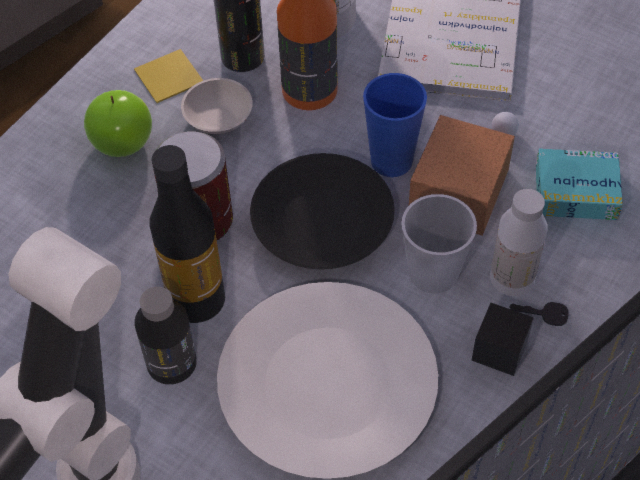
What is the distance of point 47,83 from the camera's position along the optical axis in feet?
8.211

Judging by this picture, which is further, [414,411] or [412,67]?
[412,67]

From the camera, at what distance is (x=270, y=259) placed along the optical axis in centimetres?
123.3

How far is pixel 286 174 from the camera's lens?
4.185 feet

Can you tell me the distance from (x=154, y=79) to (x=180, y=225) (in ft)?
1.219

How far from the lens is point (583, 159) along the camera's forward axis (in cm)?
126.7

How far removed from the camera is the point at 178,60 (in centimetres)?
139.8

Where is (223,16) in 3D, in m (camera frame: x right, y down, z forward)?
(-0.110, -0.254, 1.315)

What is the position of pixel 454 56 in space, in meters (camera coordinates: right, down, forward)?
(0.160, -0.218, 1.377)

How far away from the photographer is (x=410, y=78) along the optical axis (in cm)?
123.2

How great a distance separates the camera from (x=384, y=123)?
1207mm

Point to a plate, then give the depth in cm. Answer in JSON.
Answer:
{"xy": [322, 211], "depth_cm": 126.3}

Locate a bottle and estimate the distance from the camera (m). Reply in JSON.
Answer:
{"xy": [165, 337], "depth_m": 1.080}

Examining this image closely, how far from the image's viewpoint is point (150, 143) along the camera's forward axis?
1328 mm

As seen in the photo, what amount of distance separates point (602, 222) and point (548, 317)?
0.141 meters

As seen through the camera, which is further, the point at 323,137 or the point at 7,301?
the point at 323,137

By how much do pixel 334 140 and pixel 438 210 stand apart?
196mm

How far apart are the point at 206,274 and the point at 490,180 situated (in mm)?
316

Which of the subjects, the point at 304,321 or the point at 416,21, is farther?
the point at 416,21
